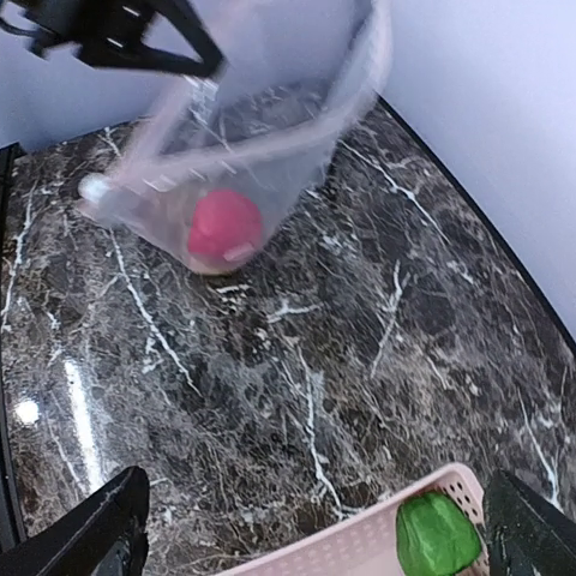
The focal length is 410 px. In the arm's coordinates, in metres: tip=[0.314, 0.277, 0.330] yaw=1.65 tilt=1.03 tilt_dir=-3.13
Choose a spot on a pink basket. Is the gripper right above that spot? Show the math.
Pink basket: at (358, 546)
Spot straight below the gripper: (282, 520)
Error right in the image ≈ 0.073 m
Error up in the image ≈ -0.027 m
Image right, in the arm's axes = (cos(yaw), sin(yaw)) = (cos(1.65), sin(1.65)) = (-0.079, 0.997)
Image up, in the arm's axes = (-sin(yaw), cos(yaw)) = (-0.997, -0.079)
Move = error right × image right + error up × image up = 0.073 × (-0.079, 0.997) + (-0.027) × (-0.997, -0.079) = (0.021, 0.075) m
New position = tip + move = (0.314, 0.277) + (0.021, 0.075) = (0.335, 0.352) m
Length of the move = √(0.021² + 0.075²) = 0.078 m
Lined up (within 0.02 m)? 0.078 ≥ 0.02, so no
